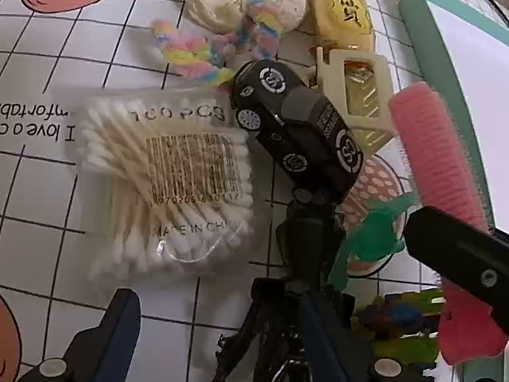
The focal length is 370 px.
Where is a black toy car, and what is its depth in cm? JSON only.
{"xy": [296, 134], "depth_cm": 13.7}
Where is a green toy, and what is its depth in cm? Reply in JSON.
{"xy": [374, 230], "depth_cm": 14.6}
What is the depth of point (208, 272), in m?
0.149
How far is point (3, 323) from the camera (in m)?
0.125
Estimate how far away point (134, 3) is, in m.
0.189
